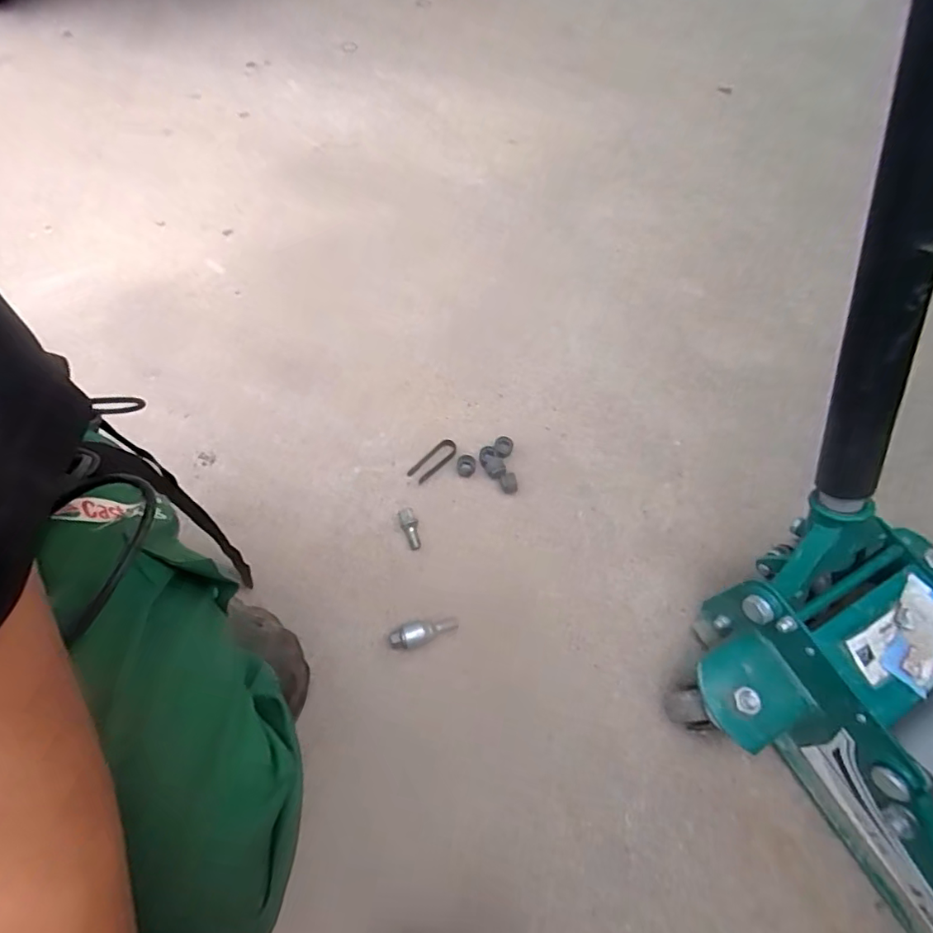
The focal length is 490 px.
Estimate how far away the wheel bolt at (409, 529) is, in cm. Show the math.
Endpoints: (401, 509), (420, 549)
True size ≈ 5.5 cm
Size in pixels = √((420 - 401)² + (549 - 509)²) = 44 px
Distance from the camera = focal length · true size / size in pixels = 490 · 5.5 / 44 = 61.2 cm
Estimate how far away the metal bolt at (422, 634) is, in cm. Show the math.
Endpoints: (387, 641), (458, 624)
True size ≈ 8.3 cm
Size in pixels = √((458 - 387)² + (641 - 624)²) = 73 px
Distance from the camera = focal length · true size / size in pixels = 490 · 8.3 / 73 = 55.7 cm
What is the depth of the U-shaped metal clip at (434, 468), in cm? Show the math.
Endpoints: (409, 477), (451, 440)
True size ≈ 7.8 cm
Size in pixels = √((451 - 409)² + (477 - 440)²) = 56 px
Distance from the camera = focal length · true size / size in pixels = 490 · 7.8 / 56 = 68.2 cm
